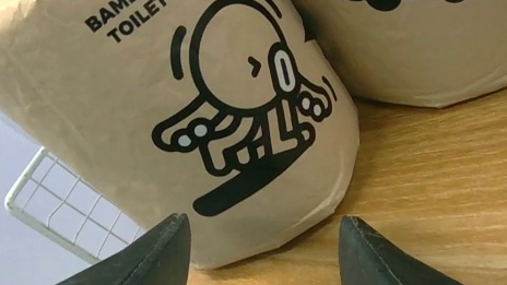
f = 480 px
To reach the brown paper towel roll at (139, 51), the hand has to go left.
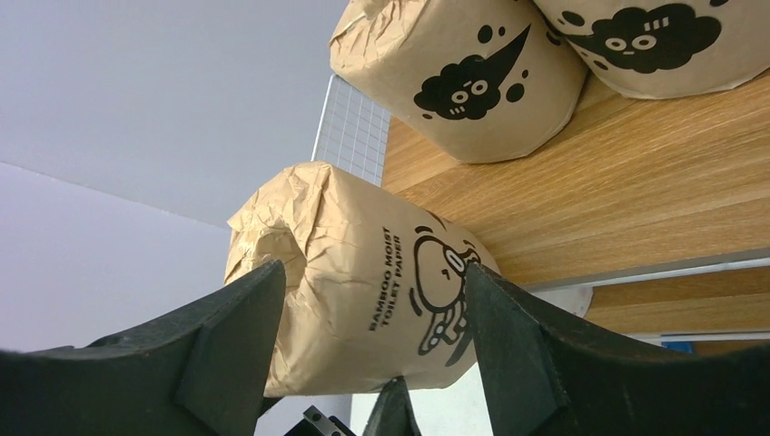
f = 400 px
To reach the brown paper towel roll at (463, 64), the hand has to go right.
